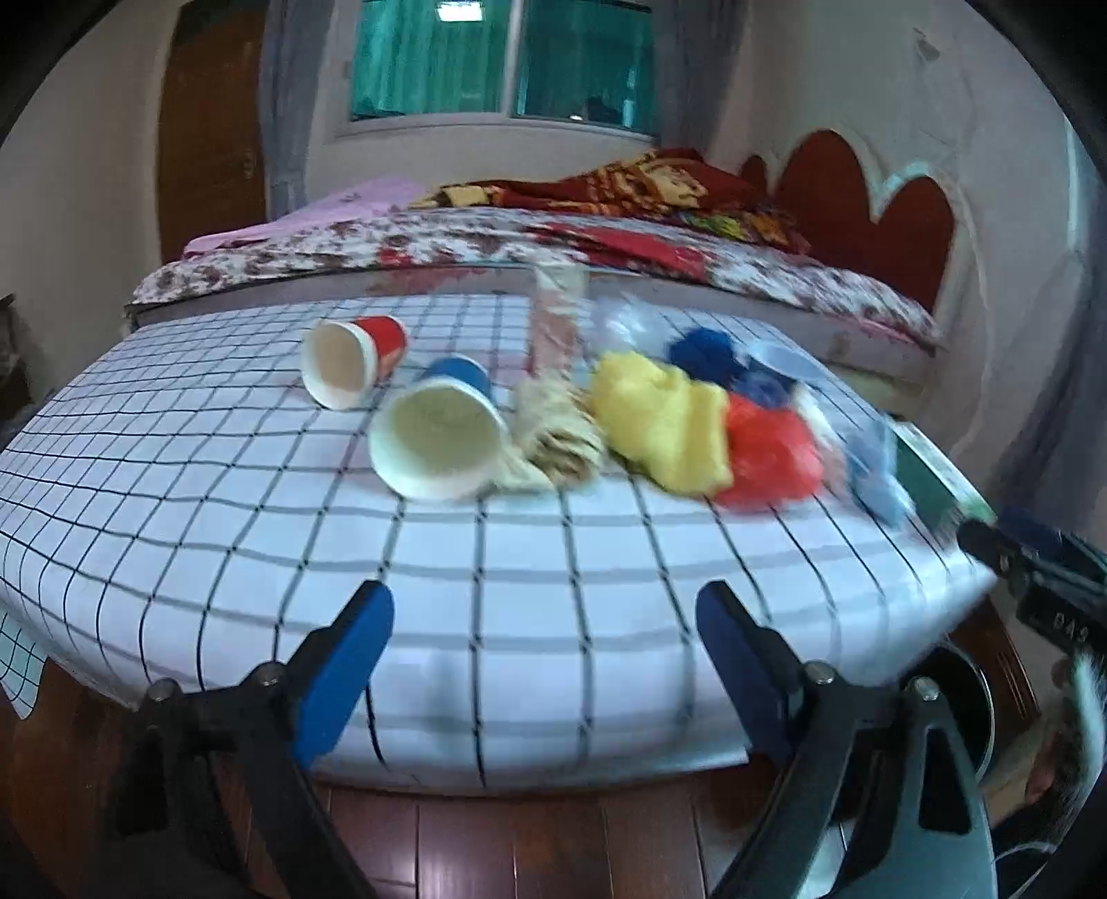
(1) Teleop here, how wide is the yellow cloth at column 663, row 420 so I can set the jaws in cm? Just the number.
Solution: 9.1
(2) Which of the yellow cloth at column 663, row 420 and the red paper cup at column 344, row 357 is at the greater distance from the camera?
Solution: red paper cup
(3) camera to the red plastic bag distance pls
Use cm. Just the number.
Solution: 21.9
